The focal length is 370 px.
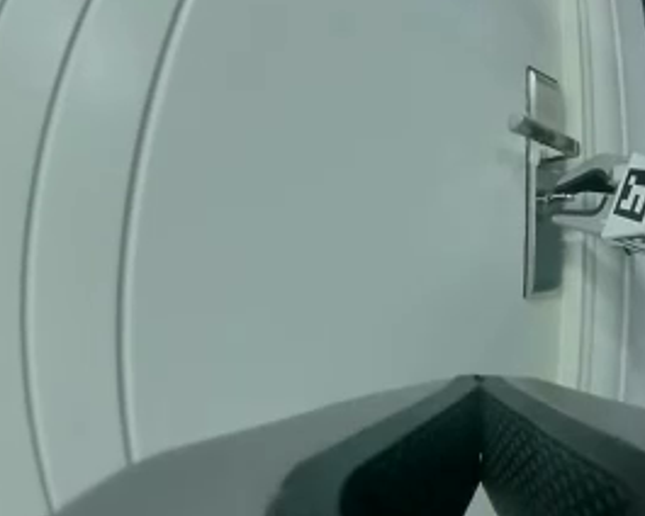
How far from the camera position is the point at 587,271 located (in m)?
0.417

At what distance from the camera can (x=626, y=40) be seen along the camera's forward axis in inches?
17.36

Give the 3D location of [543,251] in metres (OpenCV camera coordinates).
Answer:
(0.283, -0.002, 0.419)

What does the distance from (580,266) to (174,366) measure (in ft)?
1.585

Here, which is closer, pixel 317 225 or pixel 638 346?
pixel 317 225

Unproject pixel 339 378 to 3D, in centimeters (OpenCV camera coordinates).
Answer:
(1.2, 11.3, 35.4)

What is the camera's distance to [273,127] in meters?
0.324

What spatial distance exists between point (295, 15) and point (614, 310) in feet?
1.834

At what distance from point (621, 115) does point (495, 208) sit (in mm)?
298

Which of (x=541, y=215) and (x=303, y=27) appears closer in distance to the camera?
(x=303, y=27)

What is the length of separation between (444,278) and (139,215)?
289 mm

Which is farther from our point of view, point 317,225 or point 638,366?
point 638,366

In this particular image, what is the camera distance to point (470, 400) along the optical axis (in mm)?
96

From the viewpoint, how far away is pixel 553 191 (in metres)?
0.398

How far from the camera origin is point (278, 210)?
0.331 meters

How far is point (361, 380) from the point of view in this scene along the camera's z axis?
1.183 ft

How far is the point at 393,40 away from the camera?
348 mm

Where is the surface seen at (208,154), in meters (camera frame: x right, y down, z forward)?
(-0.096, -0.081, 0.311)

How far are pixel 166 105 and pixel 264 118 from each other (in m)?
0.081

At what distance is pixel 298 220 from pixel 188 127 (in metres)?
0.119

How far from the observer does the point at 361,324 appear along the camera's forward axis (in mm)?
359

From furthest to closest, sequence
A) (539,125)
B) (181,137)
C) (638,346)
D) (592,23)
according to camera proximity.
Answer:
(638,346)
(592,23)
(539,125)
(181,137)

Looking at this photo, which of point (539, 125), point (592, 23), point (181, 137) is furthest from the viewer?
point (592, 23)
